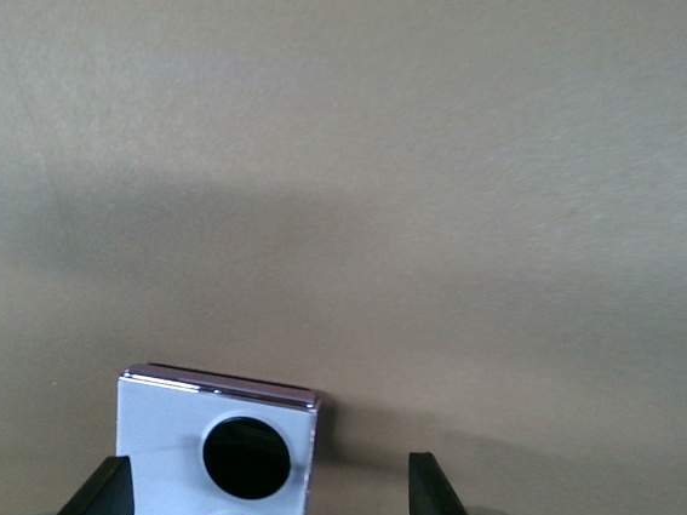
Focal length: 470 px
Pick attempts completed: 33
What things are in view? A pale phone-like object with a round black circle on it, two dark gripper fingers, and a plain beige-grey surface.
In the camera on the hand, the pale lavender phone at (216,486) is how much up or down from the gripper center line? Measure in centimetres. Count up as positive. -0.9
How far sideways must you move the gripper to be aligned with the pale lavender phone at (216,486)? Measure in centimetres. Count right as positive. -2.0
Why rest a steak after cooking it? To help it keep its juices
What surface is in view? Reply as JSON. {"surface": "plain, smooth, beige-grey"}
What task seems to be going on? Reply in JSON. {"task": "gripping or reaching for a pale phone-like object"}
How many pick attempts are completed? 33 pick attempts
